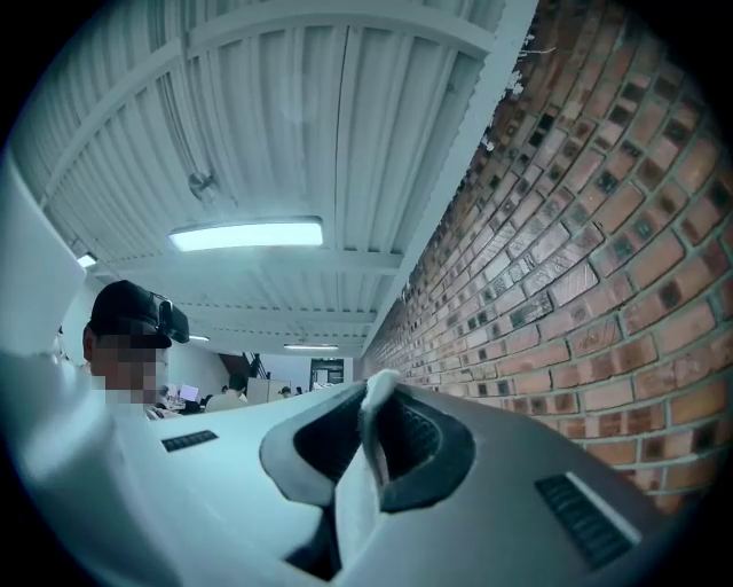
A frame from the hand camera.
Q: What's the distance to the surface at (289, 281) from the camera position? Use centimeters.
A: The camera is 207.8 cm from the surface at (289, 281).
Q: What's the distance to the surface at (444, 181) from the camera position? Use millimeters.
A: Roughly 759 mm.
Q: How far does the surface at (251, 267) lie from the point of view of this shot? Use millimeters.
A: 1477 mm or so.
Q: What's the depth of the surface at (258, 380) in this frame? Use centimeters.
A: That's 538.4 cm.
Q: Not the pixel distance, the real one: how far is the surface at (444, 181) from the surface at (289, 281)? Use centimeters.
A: That's roughly 198.4 cm.
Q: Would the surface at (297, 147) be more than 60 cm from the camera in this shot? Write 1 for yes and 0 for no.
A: 1
